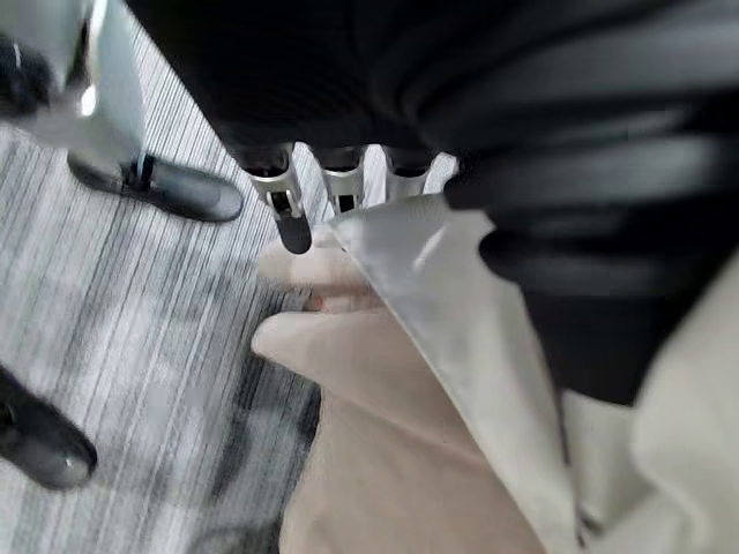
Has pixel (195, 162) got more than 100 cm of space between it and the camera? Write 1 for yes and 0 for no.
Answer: 0
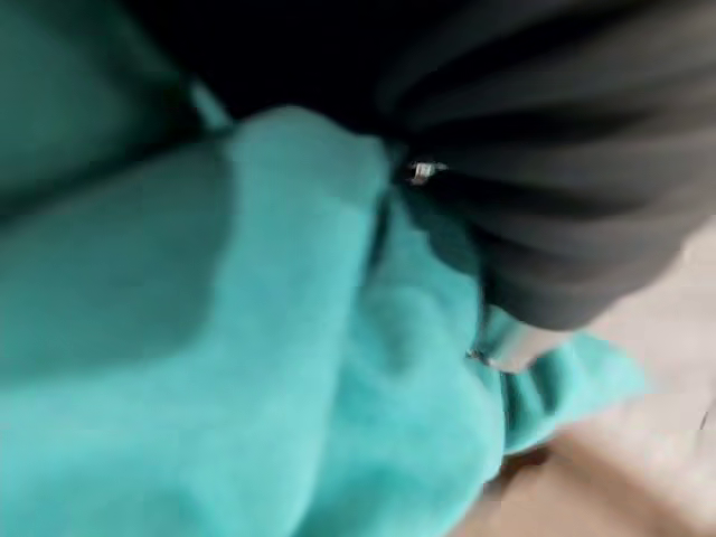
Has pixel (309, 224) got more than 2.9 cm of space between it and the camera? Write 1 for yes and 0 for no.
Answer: 1
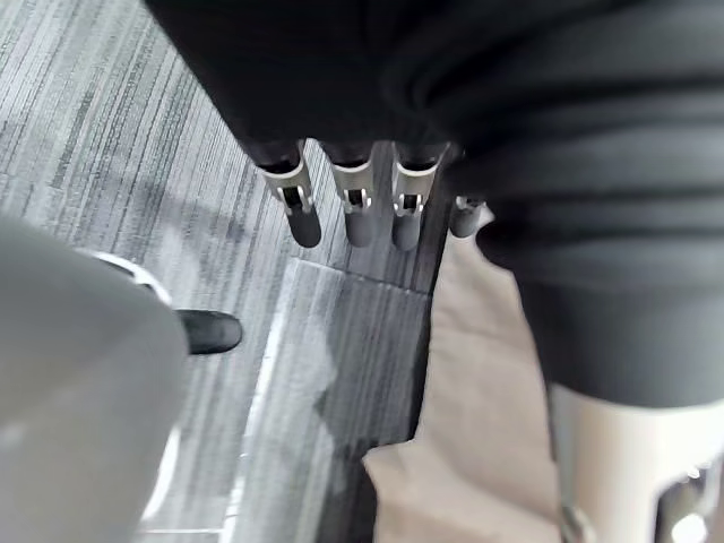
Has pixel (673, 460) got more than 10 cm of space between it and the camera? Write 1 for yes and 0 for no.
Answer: 0
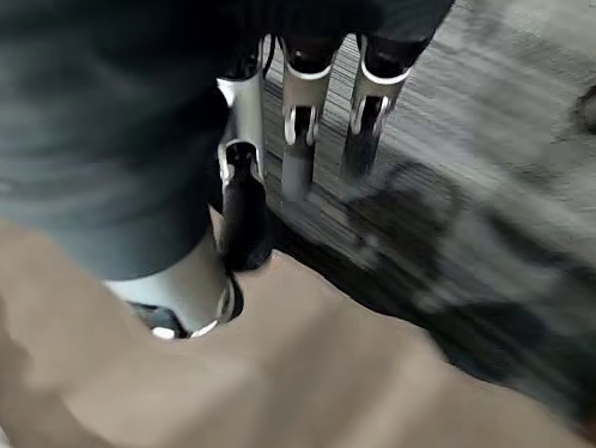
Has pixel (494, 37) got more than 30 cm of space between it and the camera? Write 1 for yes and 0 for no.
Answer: 1
